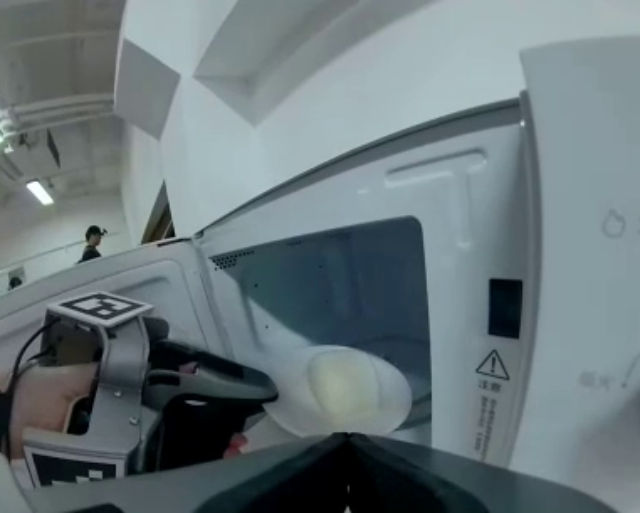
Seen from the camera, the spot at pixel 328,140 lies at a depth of 50.8 cm.
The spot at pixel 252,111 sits 69.9 cm from the camera.
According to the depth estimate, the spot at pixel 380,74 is 39.1 cm from the camera.
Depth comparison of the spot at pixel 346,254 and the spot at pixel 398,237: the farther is the spot at pixel 346,254.
